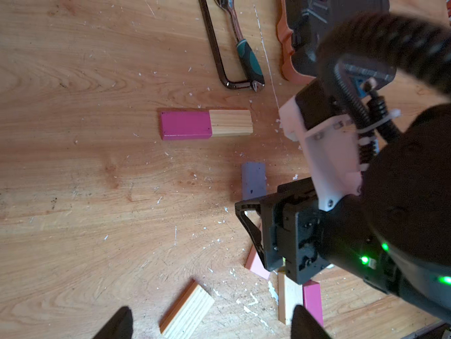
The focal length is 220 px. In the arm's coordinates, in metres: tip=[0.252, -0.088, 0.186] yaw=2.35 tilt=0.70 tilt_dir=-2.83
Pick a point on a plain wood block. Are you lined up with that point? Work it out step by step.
Plain wood block: at (290, 290)
Where the gripper would land, going straight down: (158, 261)
Offset right in the image ≈ 0.169 m
Offset up in the image ≈ -0.042 m
Image right, in the arm's axes = (cos(yaw), sin(yaw)) = (cos(2.35), sin(2.35)) = (-0.703, 0.711)
Image up, in the arm's axes = (-sin(yaw), cos(yaw)) = (-0.711, -0.703)
Move = offset right × image right + offset up × image up = 0.169 × (-0.703, 0.711) + (-0.042) × (-0.711, -0.703) = (-0.089, 0.150) m
New position = tip + move = (0.252, -0.088) + (-0.089, 0.150) = (0.163, 0.062) m
Distance to move = √((-0.089)² + 0.150²) = 0.174 m
Lined up (within 0.02 m)? 0.174 ≥ 0.02, so no
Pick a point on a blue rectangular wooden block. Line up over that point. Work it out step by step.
Blue rectangular wooden block: at (253, 169)
Where the gripper would land, going straight down: (158, 261)
Offset right in the image ≈ 0.118 m
Offset up in the image ≈ 0.105 m
Image right, in the arm's axes = (cos(yaw), sin(yaw)) = (cos(2.35), sin(2.35)) = (-0.703, 0.711)
Image up, in the arm's axes = (-sin(yaw), cos(yaw)) = (-0.711, -0.703)
Move = offset right × image right + offset up × image up = 0.118 × (-0.703, 0.711) + 0.105 × (-0.711, -0.703) = (-0.158, 0.010) m
New position = tip + move = (0.252, -0.088) + (-0.158, 0.010) = (0.094, -0.078) m
Distance to move = √((-0.158)² + 0.010²) = 0.158 m
Already lined up (within 0.02 m)? 0.158 ≥ 0.02, so no
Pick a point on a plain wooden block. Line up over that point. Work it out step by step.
Plain wooden block: at (183, 319)
Where the gripper would land, going straight down: (158, 261)
Offset right in the image ≈ 0.026 m
Offset up in the image ≈ -0.058 m
Image right, in the arm's axes = (cos(yaw), sin(yaw)) = (cos(2.35), sin(2.35)) = (-0.703, 0.711)
Image up, in the arm's axes = (-sin(yaw), cos(yaw)) = (-0.711, -0.703)
Move = offset right × image right + offset up × image up = 0.026 × (-0.703, 0.711) + (-0.058) × (-0.711, -0.703) = (0.023, 0.059) m
New position = tip + move = (0.252, -0.088) + (0.023, 0.059) = (0.275, -0.029) m
Distance to move = √(0.023² + 0.059²) = 0.063 m
Already lined up (within 0.02 m)? 0.063 ≥ 0.02, so no
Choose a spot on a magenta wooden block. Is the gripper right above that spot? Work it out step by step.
Magenta wooden block: at (185, 125)
Where the gripper would land, going straight down: (158, 261)
Offset right in the image ≈ 0.024 m
Offset up in the image ≈ 0.147 m
Image right, in the arm's axes = (cos(yaw), sin(yaw)) = (cos(2.35), sin(2.35)) = (-0.703, 0.711)
Image up, in the arm's axes = (-sin(yaw), cos(yaw)) = (-0.711, -0.703)
Move = offset right × image right + offset up × image up = 0.024 × (-0.703, 0.711) + 0.147 × (-0.711, -0.703) = (-0.121, -0.086) m
New position = tip + move = (0.252, -0.088) + (-0.121, -0.086) = (0.131, -0.174) m
Distance to move = √((-0.121)² + (-0.086)²) = 0.148 m
Lined up (within 0.02 m)? 0.148 ≥ 0.02, so no
